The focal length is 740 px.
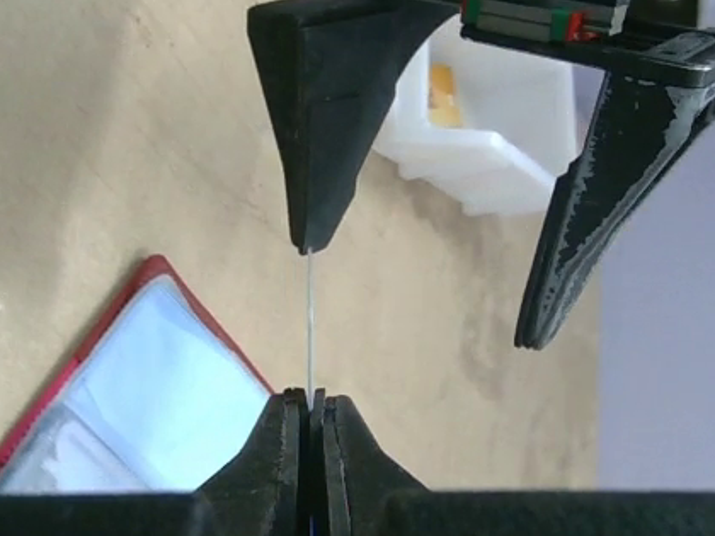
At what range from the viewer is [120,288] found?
295mm

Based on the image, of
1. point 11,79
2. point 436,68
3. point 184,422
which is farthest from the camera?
point 436,68

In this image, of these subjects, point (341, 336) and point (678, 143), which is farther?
point (341, 336)

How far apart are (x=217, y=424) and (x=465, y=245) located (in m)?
0.294

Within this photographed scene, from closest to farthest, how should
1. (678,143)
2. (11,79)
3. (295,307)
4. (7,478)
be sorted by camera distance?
(678,143) < (7,478) < (11,79) < (295,307)

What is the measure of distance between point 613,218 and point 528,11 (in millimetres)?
56

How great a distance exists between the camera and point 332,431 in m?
0.113

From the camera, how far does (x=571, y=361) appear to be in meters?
0.713

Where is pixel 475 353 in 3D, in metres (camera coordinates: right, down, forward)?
(0.086, 0.062, 0.550)

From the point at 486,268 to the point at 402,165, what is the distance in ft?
0.483

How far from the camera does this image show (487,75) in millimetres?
571

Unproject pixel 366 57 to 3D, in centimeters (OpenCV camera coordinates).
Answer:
(0.3, -7.0, 24.2)

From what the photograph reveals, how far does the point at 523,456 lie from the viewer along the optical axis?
595mm

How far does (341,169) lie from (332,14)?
5.2 cm

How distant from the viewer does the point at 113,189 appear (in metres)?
0.297

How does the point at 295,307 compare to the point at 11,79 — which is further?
the point at 295,307

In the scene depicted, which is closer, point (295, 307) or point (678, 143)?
point (678, 143)

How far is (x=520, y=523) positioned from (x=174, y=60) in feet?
1.083

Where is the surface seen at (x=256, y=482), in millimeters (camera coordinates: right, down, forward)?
(-13, 27, 95)

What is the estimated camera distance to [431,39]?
523mm

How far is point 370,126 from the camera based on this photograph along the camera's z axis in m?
0.256

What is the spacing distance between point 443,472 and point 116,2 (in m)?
0.345

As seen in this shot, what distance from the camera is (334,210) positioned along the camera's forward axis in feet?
0.839
